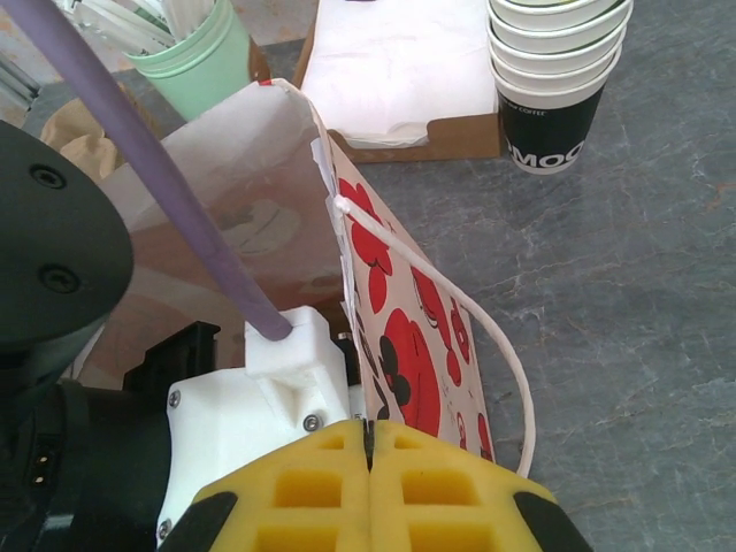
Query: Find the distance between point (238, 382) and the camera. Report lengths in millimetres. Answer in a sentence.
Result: The estimated depth of point (238, 382) from the camera is 142 mm.
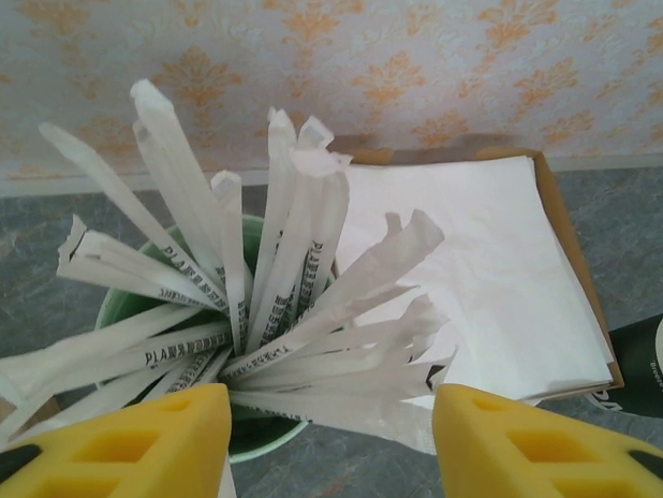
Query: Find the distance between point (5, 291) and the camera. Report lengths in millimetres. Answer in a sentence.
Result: The estimated depth of point (5, 291) from the camera is 306 mm.
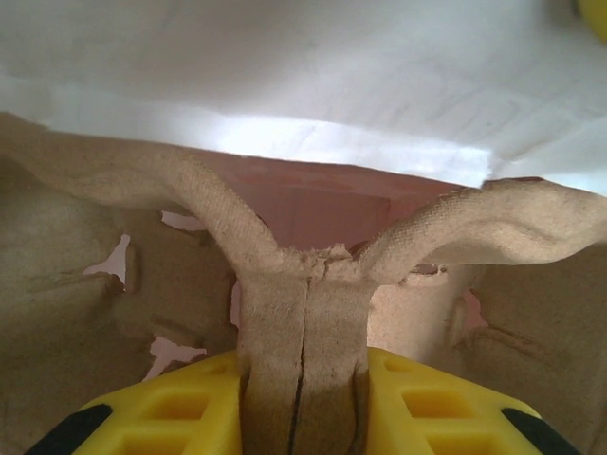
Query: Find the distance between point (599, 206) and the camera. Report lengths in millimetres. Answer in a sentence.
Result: The estimated depth of point (599, 206) from the camera is 76 mm.
